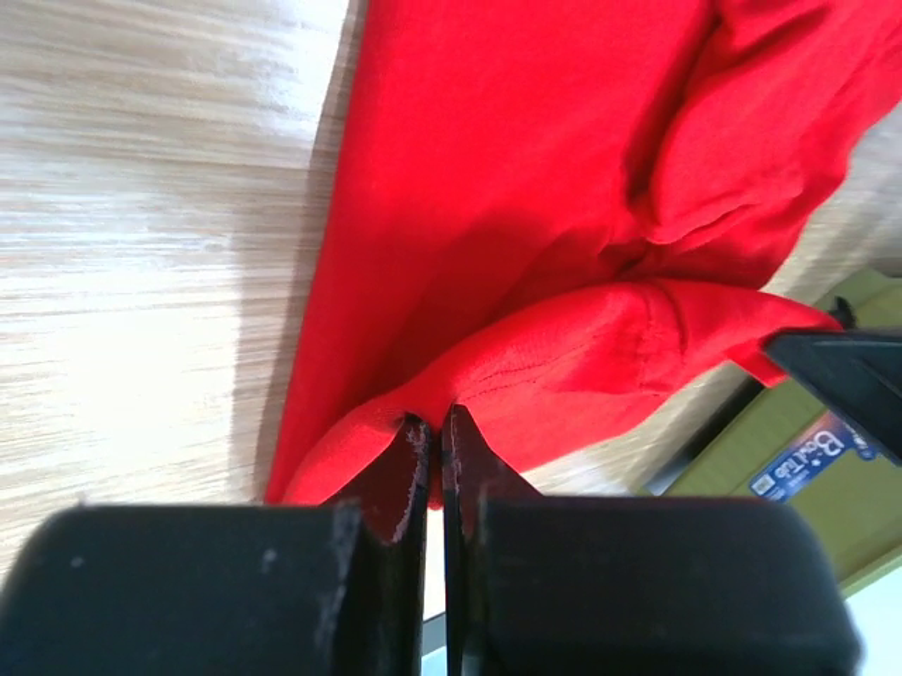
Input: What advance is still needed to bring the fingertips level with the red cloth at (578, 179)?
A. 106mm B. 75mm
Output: B. 75mm
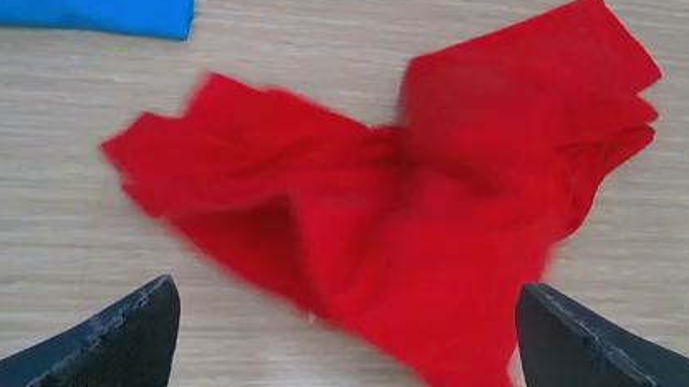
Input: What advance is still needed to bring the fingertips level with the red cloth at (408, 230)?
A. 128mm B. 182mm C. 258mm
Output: B. 182mm
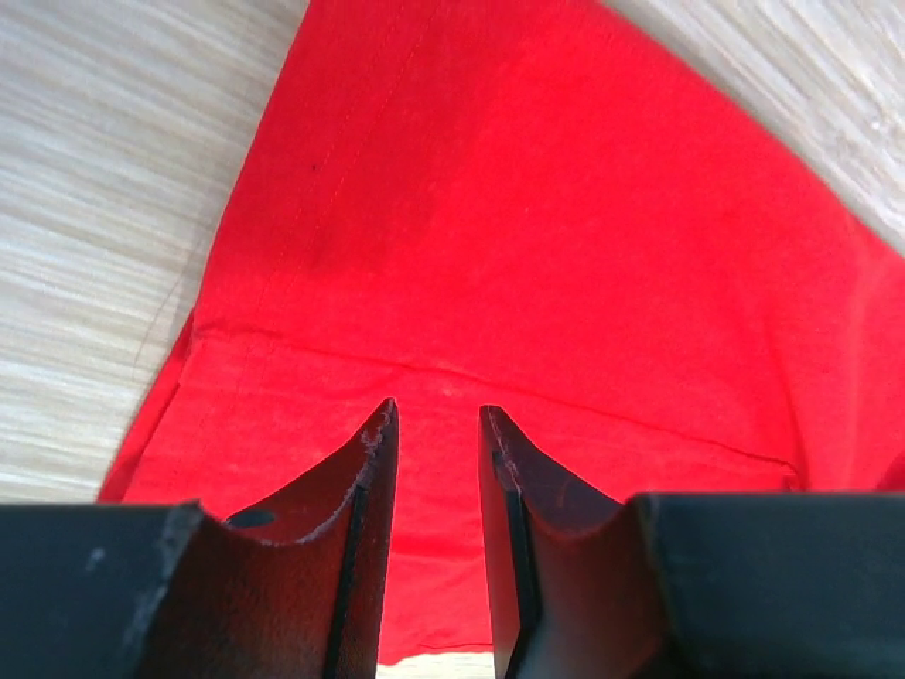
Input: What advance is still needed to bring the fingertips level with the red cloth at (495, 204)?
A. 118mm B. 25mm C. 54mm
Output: C. 54mm
